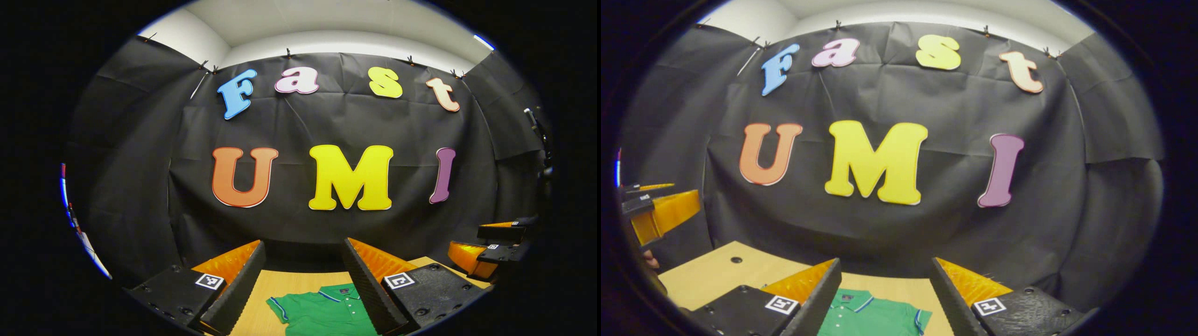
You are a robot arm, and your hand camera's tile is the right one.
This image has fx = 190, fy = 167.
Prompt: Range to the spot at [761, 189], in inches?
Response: Approximately 23.6 inches.

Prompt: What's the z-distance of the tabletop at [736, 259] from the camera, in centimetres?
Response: The tabletop at [736, 259] sits about 42.5 centimetres away.

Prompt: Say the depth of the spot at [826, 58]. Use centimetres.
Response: I'd estimate 68.7 centimetres.

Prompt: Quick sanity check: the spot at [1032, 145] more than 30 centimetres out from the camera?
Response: Yes

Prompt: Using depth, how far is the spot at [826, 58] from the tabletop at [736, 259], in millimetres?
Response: Around 1048 millimetres, point to point.

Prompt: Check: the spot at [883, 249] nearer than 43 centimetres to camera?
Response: No

